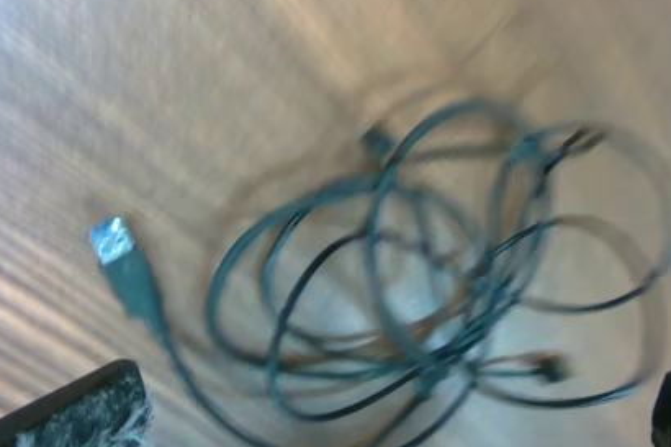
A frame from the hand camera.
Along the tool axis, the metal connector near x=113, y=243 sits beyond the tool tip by 99 millimeters.
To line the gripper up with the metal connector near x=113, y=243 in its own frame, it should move 108 millimeters to the left and 27 millimeters down.
